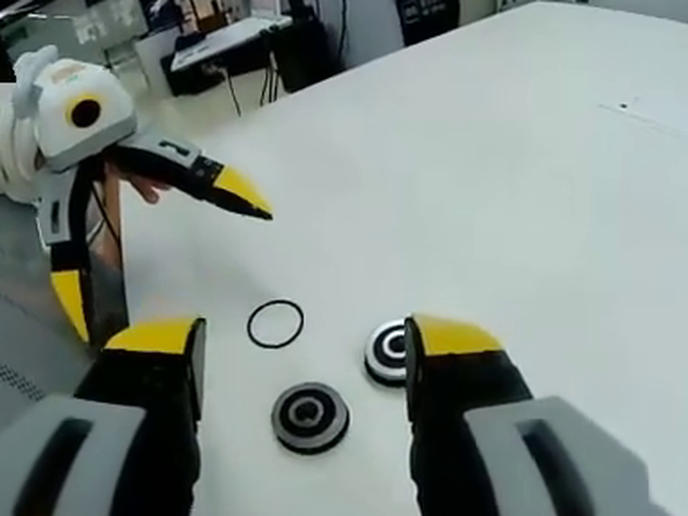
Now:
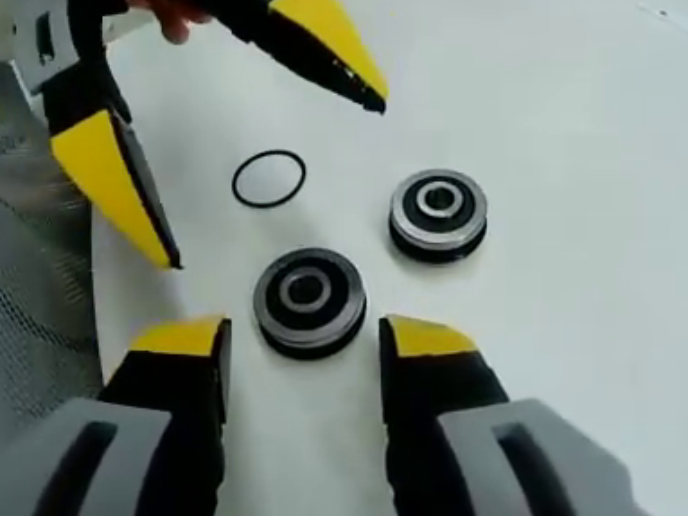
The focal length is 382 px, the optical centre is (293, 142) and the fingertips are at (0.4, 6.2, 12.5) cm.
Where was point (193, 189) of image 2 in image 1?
[215, 330]
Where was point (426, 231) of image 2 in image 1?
[391, 368]
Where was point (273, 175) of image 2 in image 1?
[279, 321]
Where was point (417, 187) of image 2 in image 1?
[383, 335]
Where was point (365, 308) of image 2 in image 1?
[348, 420]
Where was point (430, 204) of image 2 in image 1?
[392, 348]
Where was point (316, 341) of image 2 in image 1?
[316, 442]
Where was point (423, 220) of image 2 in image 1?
[388, 360]
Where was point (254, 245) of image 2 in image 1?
[268, 376]
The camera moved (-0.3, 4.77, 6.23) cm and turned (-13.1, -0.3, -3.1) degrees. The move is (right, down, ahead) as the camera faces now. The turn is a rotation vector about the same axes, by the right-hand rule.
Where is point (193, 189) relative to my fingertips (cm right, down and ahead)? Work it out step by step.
Match in image 1: (215, 330)
Lens distortion: too large to triangulate
Depth by eye ~ 21.7 cm
Right of the camera ~ -5.9 cm
Down from the camera ~ 2.8 cm
Offset = (right, down, depth) - fingertips = (-5.9, 2.8, 21.7) - (0.4, 6.2, 12.5) = (-6.3, -3.4, 9.2) cm
Would closing now pinch that exact spot? no
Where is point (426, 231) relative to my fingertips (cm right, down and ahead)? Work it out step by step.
Match in image 1: (391, 368)
Lens distortion: too large to triangulate
Depth by eye ~ 14.0 cm
Right of the camera ~ 5.2 cm
Down from the camera ~ 3.5 cm
Offset = (right, down, depth) - fingertips = (5.2, 3.5, 14.0) - (0.4, 6.2, 12.5) = (4.8, -2.7, 1.5) cm
Would closing now pinch that exact spot? no
